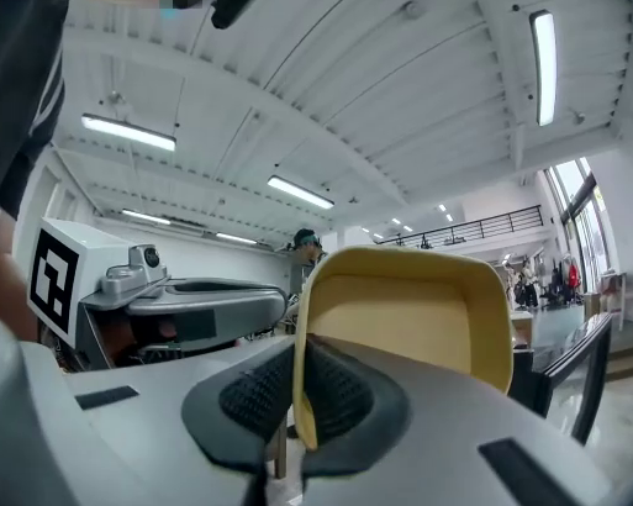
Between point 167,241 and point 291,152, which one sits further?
point 167,241

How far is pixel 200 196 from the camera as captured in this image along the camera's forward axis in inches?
143.51

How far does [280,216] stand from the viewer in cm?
464.8

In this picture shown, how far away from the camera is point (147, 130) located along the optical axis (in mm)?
1386

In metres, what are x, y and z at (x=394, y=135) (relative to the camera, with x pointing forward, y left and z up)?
(2.085, -1.031, 1.507)

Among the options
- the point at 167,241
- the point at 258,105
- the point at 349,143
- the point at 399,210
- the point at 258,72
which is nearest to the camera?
the point at 258,72

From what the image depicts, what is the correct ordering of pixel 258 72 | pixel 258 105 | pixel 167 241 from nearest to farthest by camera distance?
pixel 258 72
pixel 258 105
pixel 167 241

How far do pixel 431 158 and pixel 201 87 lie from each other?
3169mm

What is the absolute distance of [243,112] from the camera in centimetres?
175.9

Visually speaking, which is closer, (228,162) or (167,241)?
(228,162)

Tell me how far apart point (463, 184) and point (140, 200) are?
23.315 feet

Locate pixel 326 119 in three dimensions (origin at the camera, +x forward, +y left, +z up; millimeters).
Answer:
(1902, -138, 1572)

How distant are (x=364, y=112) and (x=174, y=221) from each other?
559.5cm

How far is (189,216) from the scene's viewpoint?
4.542m

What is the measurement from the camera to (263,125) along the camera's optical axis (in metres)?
1.963

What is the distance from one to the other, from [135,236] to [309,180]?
18.072 ft

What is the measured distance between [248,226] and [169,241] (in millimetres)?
2594

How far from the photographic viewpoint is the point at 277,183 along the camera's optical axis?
2.669 meters

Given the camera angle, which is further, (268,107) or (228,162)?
(228,162)

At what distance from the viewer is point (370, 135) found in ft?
6.944

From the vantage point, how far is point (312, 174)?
3.015m

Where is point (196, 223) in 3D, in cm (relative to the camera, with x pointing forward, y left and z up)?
(505.1, 367.3, 86.4)

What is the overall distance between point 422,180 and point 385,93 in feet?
6.272
